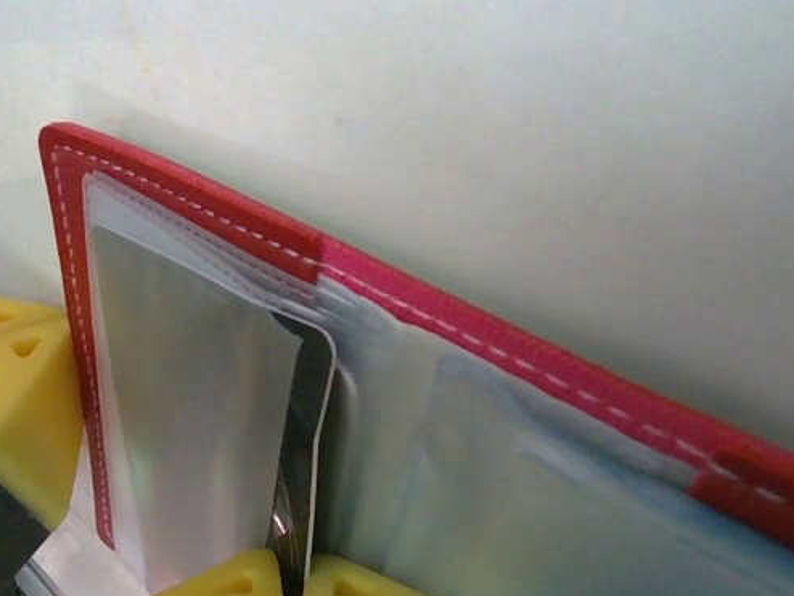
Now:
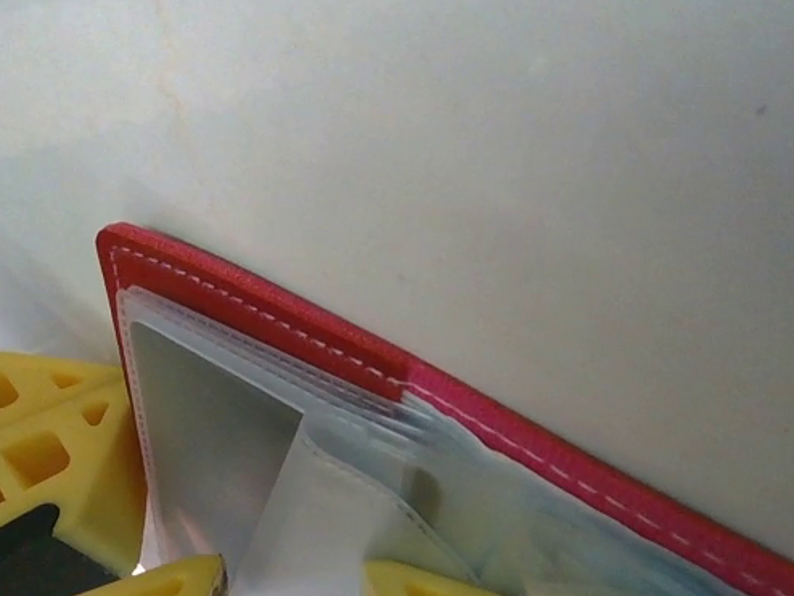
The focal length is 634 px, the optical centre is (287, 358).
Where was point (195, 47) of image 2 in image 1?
out of view
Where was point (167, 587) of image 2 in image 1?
on the gripper
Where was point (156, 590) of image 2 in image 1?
on the gripper
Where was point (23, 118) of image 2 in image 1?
out of view
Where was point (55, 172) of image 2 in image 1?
out of view
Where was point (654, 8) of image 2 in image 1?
out of view
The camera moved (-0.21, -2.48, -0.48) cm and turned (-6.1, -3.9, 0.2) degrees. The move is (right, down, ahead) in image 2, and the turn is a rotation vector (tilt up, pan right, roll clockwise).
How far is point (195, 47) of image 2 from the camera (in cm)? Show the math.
Same point in image 1: out of view, so can't triangulate
Depth by eye ≈ 7.9 cm
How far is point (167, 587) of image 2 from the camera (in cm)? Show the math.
Same point in image 1: it moves with the camera, so can't triangulate
Depth by eye ≈ 8.0 cm
